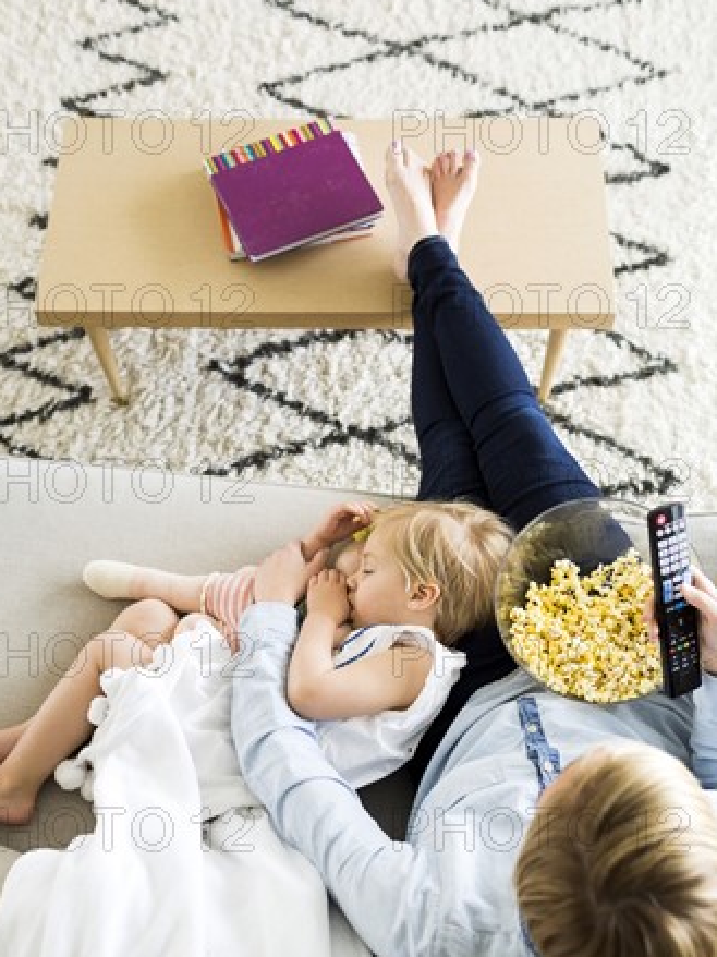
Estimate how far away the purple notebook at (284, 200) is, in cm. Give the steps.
Endpoints: (218, 214), (368, 175)
Physical span ≈ 20.5 cm
Span in the image = √((368 - 218)² + (214 - 175)²) = 155 px
Focal length ≈ 1210 px
Depth = focal length × physical span / span in the image = 1210 × 20.5 / 155 = 160.0 cm
